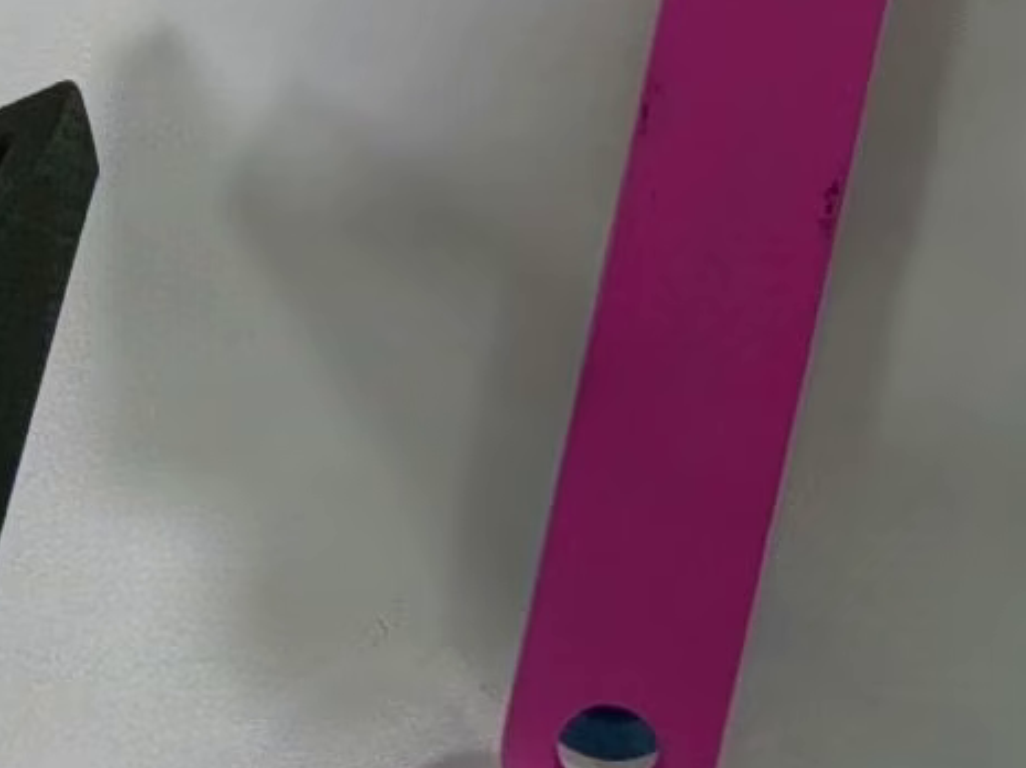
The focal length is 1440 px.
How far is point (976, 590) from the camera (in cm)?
14.1
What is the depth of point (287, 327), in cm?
14.3
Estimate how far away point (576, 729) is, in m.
0.132
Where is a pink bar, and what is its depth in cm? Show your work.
Position in the image: (746, 151)
Edge pixels: (636, 120), (850, 166)
Size in the image = sqrt((850 - 636)**2 + (166 - 120)**2) = 219 px
Real size ~ 1.9 cm
Distance = focal length * real size / size in the image = 1440 * 1.9 / 219 = 12.5 cm
